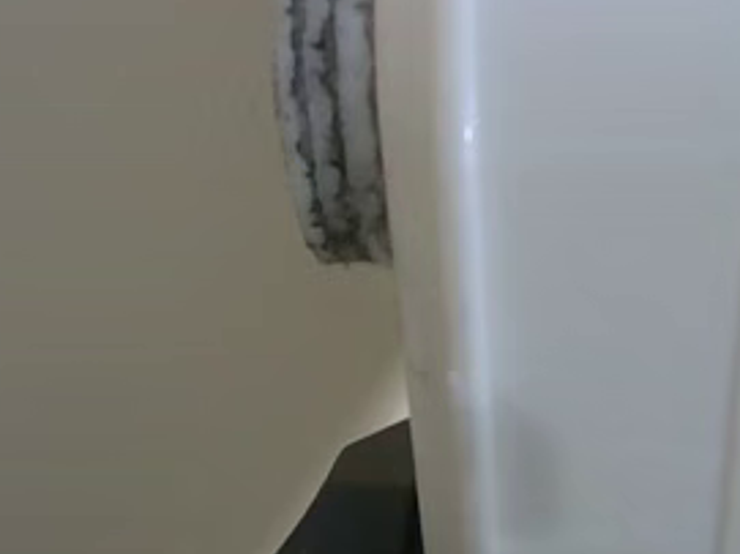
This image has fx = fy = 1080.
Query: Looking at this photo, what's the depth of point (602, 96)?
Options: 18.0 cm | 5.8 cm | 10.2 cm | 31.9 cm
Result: 5.8 cm
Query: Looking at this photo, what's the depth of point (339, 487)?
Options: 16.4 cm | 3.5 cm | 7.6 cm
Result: 7.6 cm
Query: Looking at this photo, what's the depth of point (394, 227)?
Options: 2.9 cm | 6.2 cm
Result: 6.2 cm
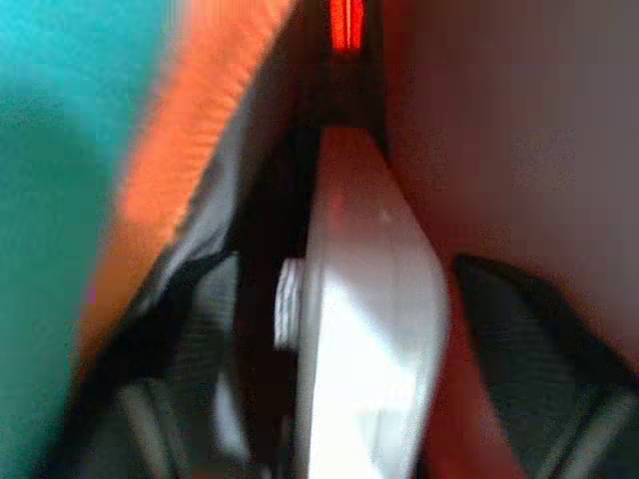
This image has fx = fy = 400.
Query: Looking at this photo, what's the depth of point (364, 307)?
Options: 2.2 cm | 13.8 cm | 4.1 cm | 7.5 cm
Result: 7.5 cm
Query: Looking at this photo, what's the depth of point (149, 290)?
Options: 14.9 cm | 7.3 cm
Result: 7.3 cm
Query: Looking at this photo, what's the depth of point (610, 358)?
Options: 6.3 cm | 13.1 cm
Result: 6.3 cm
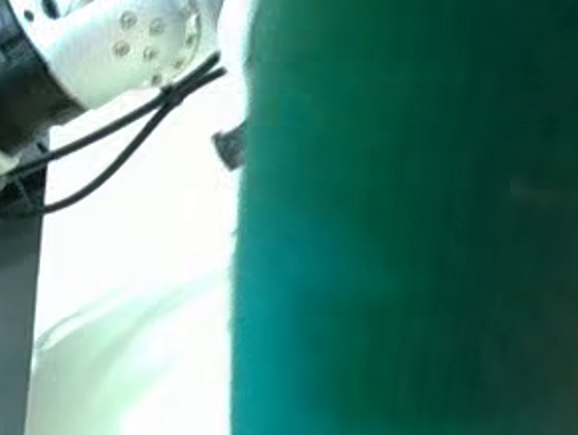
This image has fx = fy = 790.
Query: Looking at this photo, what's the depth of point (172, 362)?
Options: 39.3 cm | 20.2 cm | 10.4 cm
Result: 39.3 cm
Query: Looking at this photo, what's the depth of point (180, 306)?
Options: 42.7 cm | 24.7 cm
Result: 42.7 cm
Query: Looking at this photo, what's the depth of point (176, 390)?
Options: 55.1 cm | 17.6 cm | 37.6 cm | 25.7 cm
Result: 37.6 cm
